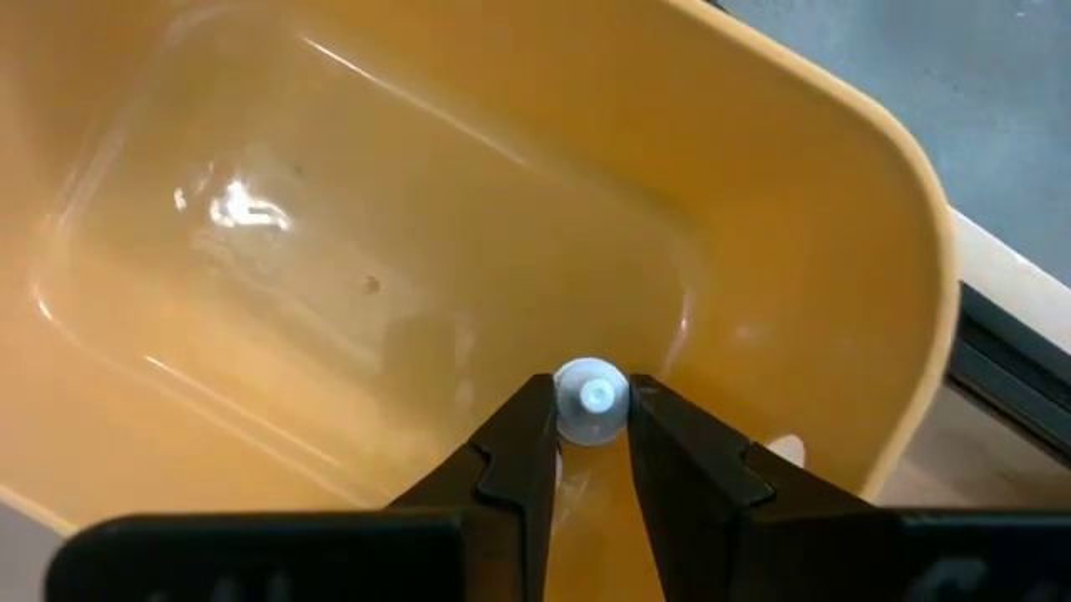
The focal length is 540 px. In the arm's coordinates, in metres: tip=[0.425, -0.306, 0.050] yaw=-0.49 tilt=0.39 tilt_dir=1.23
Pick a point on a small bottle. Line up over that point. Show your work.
Small bottle: pixel (589, 402)
Where the gripper would land: (596, 394)
Offset right in the image: about -0.002 m
Offset up in the image: about -0.001 m
Image right, in the arm's axes = (cos(yaw), sin(yaw)) = (cos(-0.49), sin(-0.49)) = (0.882, -0.471)
Image up, in the arm's axes = (-sin(yaw), cos(yaw)) = (0.471, 0.882)
Move = offset right * image right + offset up * image up = -0.002 * (0.882, -0.471) + (-0.001) * (0.471, 0.882) = (-0.002, 0.000) m
New position = tip + move = (0.425, -0.306) + (-0.002, 0.000) = (0.423, -0.306) m
Distance to move = sqrt((-0.002)^2 + 0.000^2) = 0.002 m
Lined up already (within 0.02 m)? 0.002 < 0.02, so yes
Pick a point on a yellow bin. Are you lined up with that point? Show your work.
Yellow bin: pixel (804, 218)
Where the gripper would land: (596, 394)
Offset right in the image: about 0.043 m
Offset up in the image: about 0.036 m
Image right, in the arm's axes = (cos(yaw), sin(yaw)) = (cos(-0.49), sin(-0.49)) = (0.882, -0.471)
Image up, in the arm's axes = (-sin(yaw), cos(yaw)) = (0.471, 0.882)
Move = offset right * image right + offset up * image up = 0.043 * (0.882, -0.471) + 0.036 * (0.471, 0.882) = (0.055, 0.011) m
New position = tip + move = (0.425, -0.306) + (0.055, 0.011) = (0.480, -0.295) m
Distance to move = sqrt(0.055^2 + 0.011^2) = 0.056 m
Lined up (within 0.02 m)? 0.056 >= 0.02, so no
